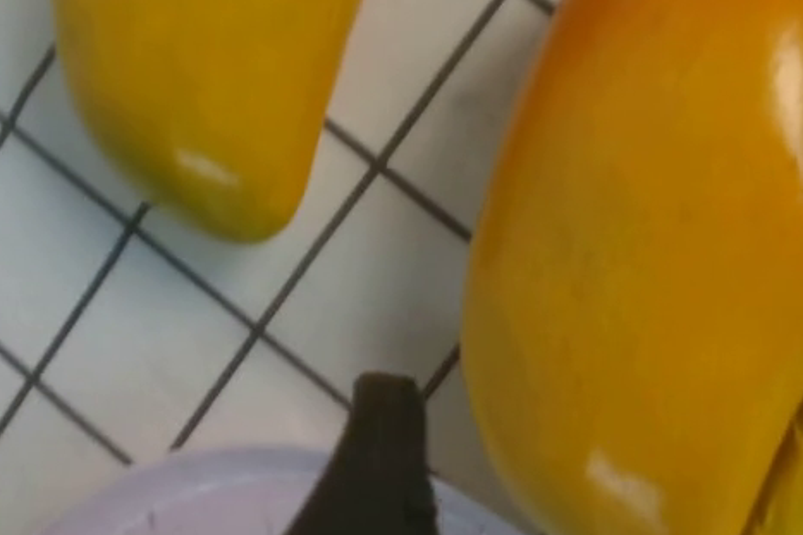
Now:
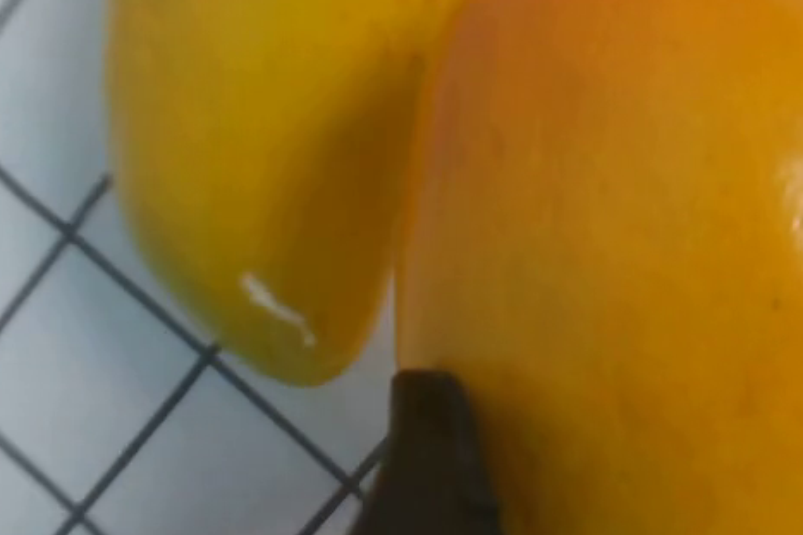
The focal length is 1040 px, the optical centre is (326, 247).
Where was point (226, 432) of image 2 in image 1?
[153, 299]
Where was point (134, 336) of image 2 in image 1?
[71, 216]
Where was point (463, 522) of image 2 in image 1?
on the gripper
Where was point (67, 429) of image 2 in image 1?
[18, 302]
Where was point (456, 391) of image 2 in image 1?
on the gripper
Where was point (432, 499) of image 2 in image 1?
on the gripper
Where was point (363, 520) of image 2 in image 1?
on the gripper
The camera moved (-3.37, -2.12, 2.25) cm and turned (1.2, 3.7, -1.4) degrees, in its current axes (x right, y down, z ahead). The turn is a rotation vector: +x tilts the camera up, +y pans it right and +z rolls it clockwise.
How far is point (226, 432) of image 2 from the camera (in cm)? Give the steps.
Match in image 1: (153, 299)
Lens distortion: small
Without the rotation = (153, 299) rotated by (-1.2, -3.7, 1.4) degrees = (81, 317)
Shift in x = 81 − 226 = -145 px
Pixels from centre = 81 − 326 = -245 px
Depth = (focal length × move right − pixels from centre × move ahead) ÷ shift = (1040 × (-3.37) − (-245) × 2.25) ÷ (-145) = (-3504.8 − (-551.25)) ÷ (-145) = -2953.55 ÷ (-145) = 20.4 cm
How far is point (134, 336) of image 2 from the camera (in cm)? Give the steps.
Match in image 1: (71, 216)
Lens distortion: small
Without the rotation = (71, 216) rotated by (-1.2, -3.7, 1.4) degrees = (-1, 230)
Shift in x = -1 − 134 = -135 px
Pixels from centre = -1 − 326 = -327 px
Depth = (focal length × move right − pixels from centre × move ahead) ÷ shift = (1040 × (-3.37) − (-327) × 2.25) ÷ (-135) = (-3504.8 − (-735.75)) ÷ (-135) = -2769.05 ÷ (-135) = 20.5 cm
